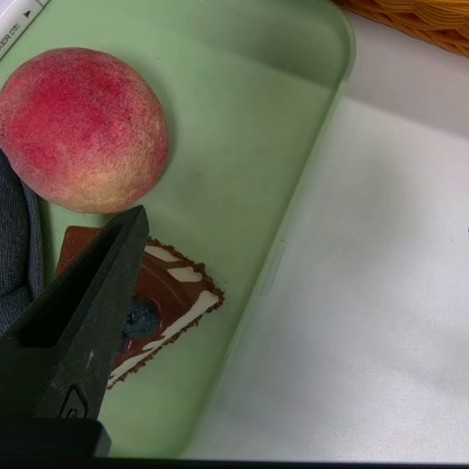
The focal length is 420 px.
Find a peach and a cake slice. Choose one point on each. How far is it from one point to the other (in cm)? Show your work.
Peach: pixel (77, 111), depth: about 16.7 cm
Cake slice: pixel (179, 295), depth: about 18.1 cm
Difference across the image: about 8.4 cm
Depth difference = 18.1 - 16.7 = 1.4 cm
Total distance = sqrt(difference across the image^2 + depth difference^2) = sqrt(8.4^2 + 1.4^2) = 8.5 cm
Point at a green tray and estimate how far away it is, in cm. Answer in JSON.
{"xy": [243, 60], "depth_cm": 23.4}
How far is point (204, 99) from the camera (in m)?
0.23
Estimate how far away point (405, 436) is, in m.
0.21
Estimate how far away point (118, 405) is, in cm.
22.3
